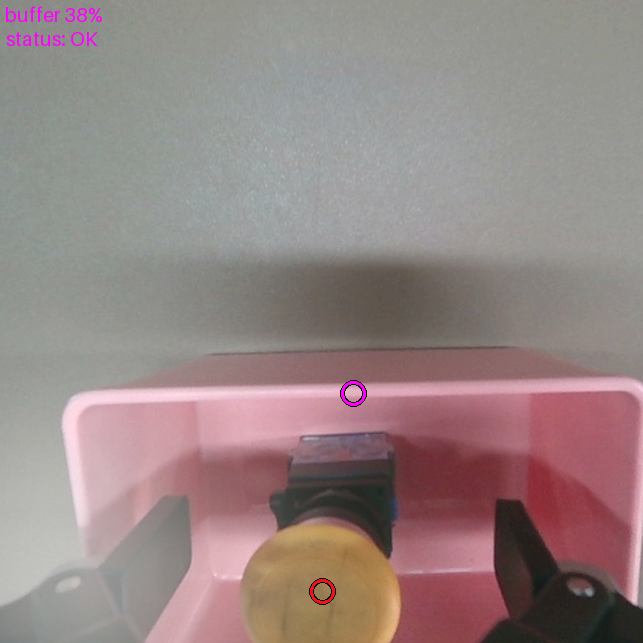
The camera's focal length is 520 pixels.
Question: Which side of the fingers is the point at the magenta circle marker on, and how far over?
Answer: right: 0.004 m

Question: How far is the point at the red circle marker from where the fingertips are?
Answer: 0.045 m

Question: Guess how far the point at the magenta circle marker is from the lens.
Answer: 0.127 m

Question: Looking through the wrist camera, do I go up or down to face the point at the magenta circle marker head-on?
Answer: up

